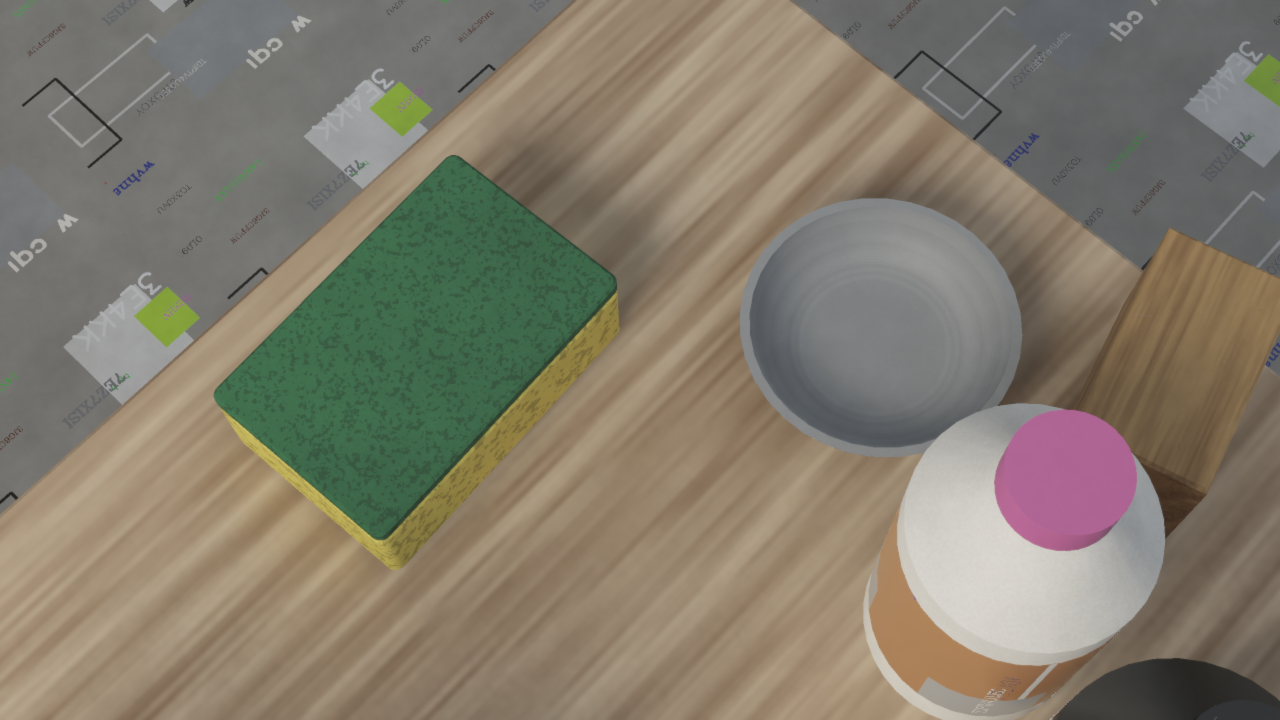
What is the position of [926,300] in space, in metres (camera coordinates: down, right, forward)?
(-0.019, 0.091, 0.564)

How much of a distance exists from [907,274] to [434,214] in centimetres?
15.1

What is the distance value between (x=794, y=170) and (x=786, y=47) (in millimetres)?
47

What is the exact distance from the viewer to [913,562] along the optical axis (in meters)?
0.437

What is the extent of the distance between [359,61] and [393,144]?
0.087 m

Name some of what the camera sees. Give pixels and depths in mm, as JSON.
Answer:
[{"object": "bottle", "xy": [1011, 561], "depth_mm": 417}, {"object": "sponge", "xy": [422, 359], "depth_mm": 521}]

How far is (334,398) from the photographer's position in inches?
20.35

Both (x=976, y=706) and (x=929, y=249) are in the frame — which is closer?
(x=976, y=706)

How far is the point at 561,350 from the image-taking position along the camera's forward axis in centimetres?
52.6

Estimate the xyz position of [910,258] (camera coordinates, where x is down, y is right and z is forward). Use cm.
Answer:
(-3.2, 8.6, 56.6)

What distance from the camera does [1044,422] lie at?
0.406 metres

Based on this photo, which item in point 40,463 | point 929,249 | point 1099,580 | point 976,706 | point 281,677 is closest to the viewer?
point 1099,580

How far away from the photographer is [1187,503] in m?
0.495

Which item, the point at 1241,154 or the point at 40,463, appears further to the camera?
the point at 1241,154

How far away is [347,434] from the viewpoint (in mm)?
513

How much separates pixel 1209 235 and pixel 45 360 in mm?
940

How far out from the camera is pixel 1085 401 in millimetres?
494

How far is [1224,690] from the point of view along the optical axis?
39.8cm
